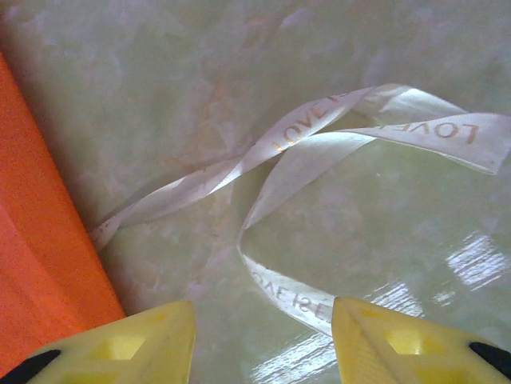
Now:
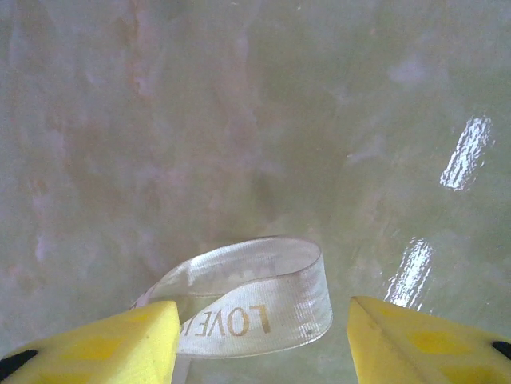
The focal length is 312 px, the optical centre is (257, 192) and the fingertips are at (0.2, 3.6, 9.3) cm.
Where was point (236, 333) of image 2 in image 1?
[442, 135]
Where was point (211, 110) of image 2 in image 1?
out of view
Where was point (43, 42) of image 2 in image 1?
out of view
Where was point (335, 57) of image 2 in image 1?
out of view
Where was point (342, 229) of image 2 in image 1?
out of view
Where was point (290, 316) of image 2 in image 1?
[491, 141]
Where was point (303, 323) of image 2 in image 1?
[494, 153]
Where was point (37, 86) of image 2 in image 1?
out of view
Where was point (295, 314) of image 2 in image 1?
[495, 142]
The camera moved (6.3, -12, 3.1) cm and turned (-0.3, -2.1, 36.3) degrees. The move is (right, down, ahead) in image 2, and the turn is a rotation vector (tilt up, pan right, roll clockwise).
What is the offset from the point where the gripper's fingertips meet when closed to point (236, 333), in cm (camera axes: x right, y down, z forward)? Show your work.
Match in image 1: (442, 135)
Lens distortion: small
With the camera's turn undone = (442, 135) rotated by (0.3, 2.1, -36.3) degrees = (385, 28)
Disparity in y = 28 - 333 = -305 px
Pixels from centre = 28 - 192 = -164 px
Depth = (focal length * move down - pixels from centre * move ahead) / disparity = (312 * (-12) - (-164) * 3.1) / (-305) = (-3744 - (-508.4)) / (-305) = -3235.6 / (-305) = 10.6 cm
Right of the camera = (x - centre x) * depth / focal length = (236 - 257) * 10.6 / 312 = -0.7 cm
Down from the camera = (y - centre y) * depth / focal length = (333 - 192) * 10.6 / 312 = 4.8 cm
Offset = (right, down, depth) - fingertips = (-0.7, 4.8, 10.6) - (0.2, 3.6, 9.3) = (-0.9, 1.2, 1.3) cm
Would the fingertips close on that exact spot? maybe
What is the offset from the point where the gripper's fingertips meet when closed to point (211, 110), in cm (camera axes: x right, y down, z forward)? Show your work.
Match in image 1: out of view, so can't triangulate
Depth ≈ 11.3 cm
Right of the camera = (x - centre x) * depth / focal length = (211 - 257) * 11.3 / 312 = -1.7 cm
Down from the camera = (y - centre y) * depth / focal length = (110 - 192) * 11.3 / 312 = -3.0 cm
Offset = (right, down, depth) - fingertips = (-1.7, -3.0, 11.3) - (0.2, 3.6, 9.3) = (-1.9, -6.6, 2.0) cm
Would the fingertips close on that exact spot? no
